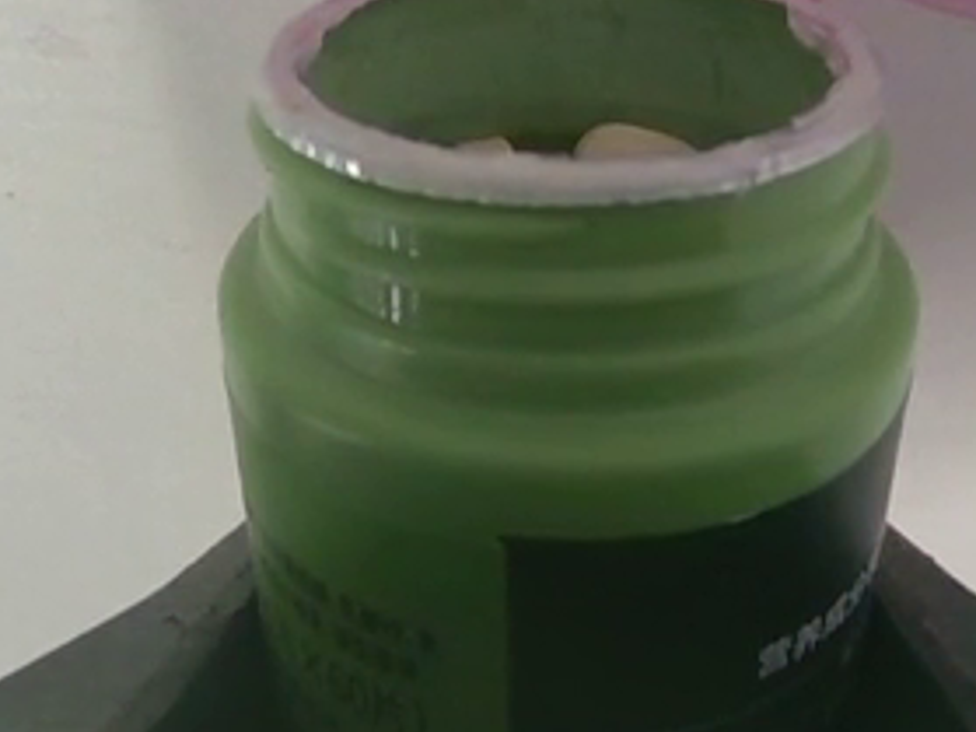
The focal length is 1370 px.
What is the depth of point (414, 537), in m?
0.085
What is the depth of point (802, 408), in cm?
8.5
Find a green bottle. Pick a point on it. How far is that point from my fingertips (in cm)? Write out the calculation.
Where the fingertips would meet: pixel (564, 505), depth ≈ 14.9 cm
Green bottle: pixel (568, 411), depth ≈ 8.1 cm
Forward = object depth - fingertip depth = 8.1 - 14.9 = -6.8 cm
Right of the fingertips ≈ 0.1 cm
Down from the fingertips ≈ -1.4 cm
Straight-line distance = √(forward² + right² + down²) = √((-6.8)² + 0.1² + (-1.4)²) = 6.9 cm
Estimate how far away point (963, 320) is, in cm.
17.3
